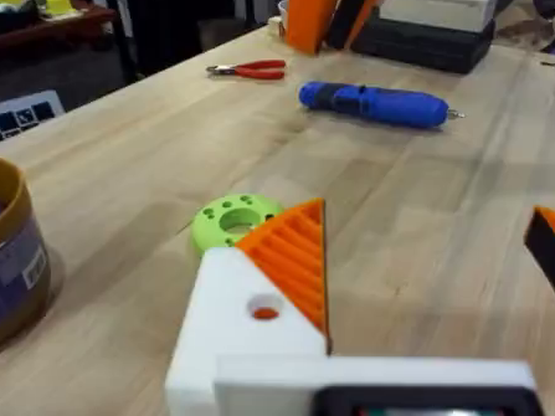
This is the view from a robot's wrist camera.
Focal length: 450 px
<question>To pick up the blue screwdriver, how wide is it across?</question>
<answer>0.043 m</answer>
<question>How long does the blue screwdriver measure from end to end?</question>
<answer>0.236 m</answer>
<question>The blue screwdriver — depth?</question>
<answer>0.596 m</answer>
